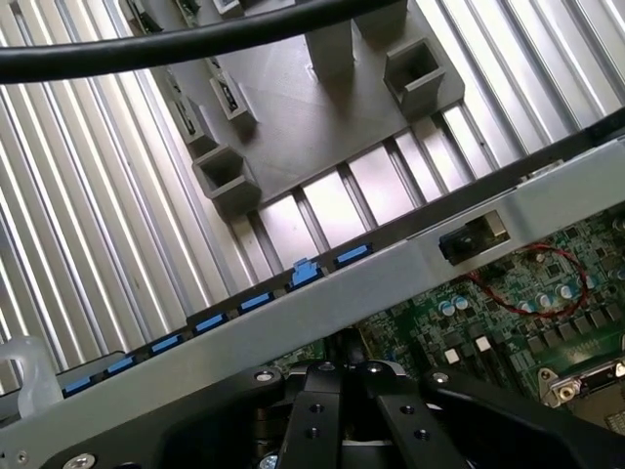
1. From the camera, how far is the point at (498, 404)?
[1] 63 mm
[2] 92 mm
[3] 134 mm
2
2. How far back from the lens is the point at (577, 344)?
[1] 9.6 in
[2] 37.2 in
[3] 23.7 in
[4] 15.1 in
1
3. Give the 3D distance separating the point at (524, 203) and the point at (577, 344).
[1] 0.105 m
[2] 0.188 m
2
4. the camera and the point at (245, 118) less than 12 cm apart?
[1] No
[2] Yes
1
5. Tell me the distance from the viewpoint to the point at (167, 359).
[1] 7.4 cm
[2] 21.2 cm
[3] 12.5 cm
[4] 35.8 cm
3
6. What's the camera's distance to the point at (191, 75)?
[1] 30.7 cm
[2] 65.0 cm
1
